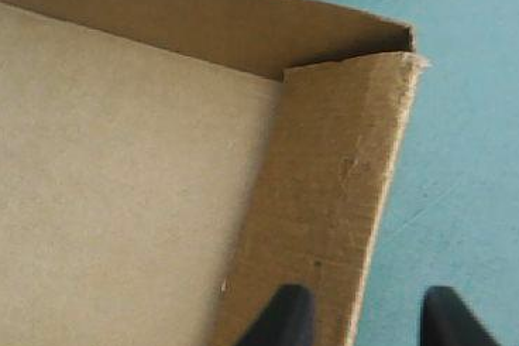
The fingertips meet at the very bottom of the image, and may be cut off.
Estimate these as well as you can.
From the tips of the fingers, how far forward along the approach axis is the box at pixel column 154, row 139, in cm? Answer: Close to 23.5cm.
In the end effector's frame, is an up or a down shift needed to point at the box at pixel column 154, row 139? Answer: The gripper should go down.
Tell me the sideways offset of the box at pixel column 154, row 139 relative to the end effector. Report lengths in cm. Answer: About 10.7cm to the left, I think.
